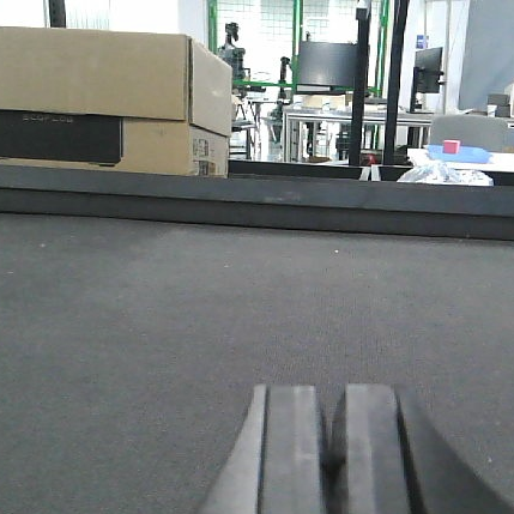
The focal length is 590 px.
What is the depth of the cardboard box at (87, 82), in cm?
92.2
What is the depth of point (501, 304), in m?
0.67
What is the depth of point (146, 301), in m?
0.65
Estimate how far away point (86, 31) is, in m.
0.93
